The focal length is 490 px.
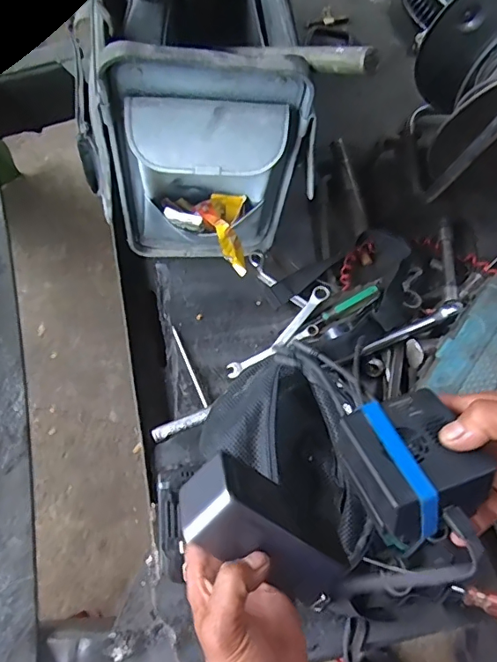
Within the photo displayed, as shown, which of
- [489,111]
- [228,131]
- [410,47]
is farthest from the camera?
[410,47]

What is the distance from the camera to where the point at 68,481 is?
125.3cm

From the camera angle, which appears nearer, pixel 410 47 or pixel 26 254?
pixel 410 47

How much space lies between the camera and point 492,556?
532mm

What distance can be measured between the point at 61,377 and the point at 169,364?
31.77 inches

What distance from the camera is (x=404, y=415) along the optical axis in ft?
1.123

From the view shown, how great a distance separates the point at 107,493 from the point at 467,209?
1.036 metres

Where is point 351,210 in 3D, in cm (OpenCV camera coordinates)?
(15.4, -18.0, 73.5)

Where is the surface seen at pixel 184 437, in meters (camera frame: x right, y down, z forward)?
(-0.078, 0.130, 0.602)

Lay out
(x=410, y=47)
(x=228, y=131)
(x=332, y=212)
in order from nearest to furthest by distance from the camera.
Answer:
(x=228, y=131), (x=332, y=212), (x=410, y=47)

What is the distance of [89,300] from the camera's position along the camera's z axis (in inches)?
54.08

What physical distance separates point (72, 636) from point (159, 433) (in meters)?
0.224

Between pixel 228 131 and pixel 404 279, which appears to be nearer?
pixel 228 131

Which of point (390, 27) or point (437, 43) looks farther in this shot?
point (390, 27)

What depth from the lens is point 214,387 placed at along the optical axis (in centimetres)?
63.7

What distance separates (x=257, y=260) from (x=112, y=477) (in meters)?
0.811

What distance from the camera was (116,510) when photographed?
1.186m

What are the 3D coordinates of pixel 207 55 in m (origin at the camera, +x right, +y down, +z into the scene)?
(-0.036, -0.243, 0.434)

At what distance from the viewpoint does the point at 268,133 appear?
1.608ft

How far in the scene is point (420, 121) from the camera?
785 millimetres

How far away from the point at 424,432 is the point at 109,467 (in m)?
1.093

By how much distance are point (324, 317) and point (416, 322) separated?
121mm

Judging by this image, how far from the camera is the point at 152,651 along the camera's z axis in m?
0.508
